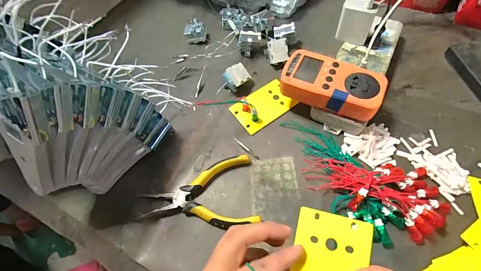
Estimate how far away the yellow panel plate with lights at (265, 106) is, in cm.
38.3
